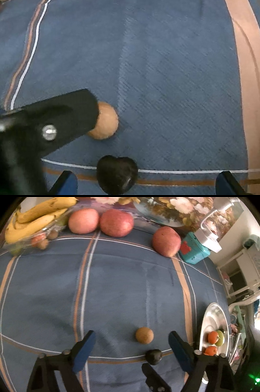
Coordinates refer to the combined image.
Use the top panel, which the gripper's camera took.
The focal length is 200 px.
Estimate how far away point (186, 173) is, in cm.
12.3
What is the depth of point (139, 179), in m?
0.125
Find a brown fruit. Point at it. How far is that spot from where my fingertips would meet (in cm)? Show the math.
Where the fingertips would meet: pixel (146, 174), depth ≈ 12.9 cm
Brown fruit: pixel (105, 124), depth ≈ 12.0 cm
Forward = object depth - fingertip depth = 12.0 - 12.9 = -0.9 cm
Right of the fingertips ≈ -2.5 cm
Down from the fingertips ≈ -3.3 cm
Total distance = √(forward² + right² + down²) = √((-0.9)² + (-2.5)² + (-3.3)²) = 4.2 cm
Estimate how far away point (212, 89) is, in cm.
13.3
